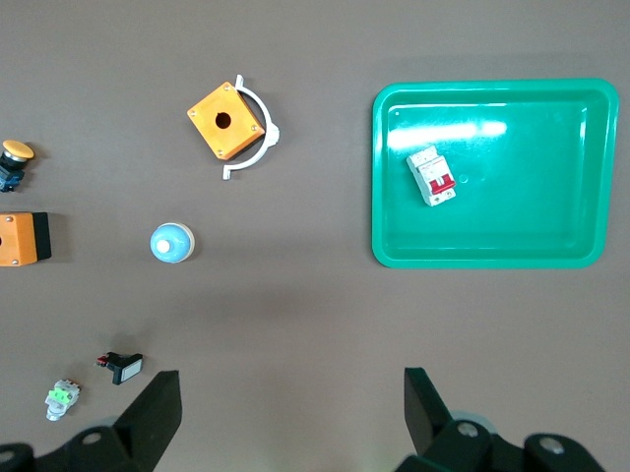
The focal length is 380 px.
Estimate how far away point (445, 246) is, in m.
0.578
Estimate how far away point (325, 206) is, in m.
0.581
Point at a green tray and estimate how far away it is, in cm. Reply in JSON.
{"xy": [526, 147], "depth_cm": 54.8}
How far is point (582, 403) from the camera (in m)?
0.601
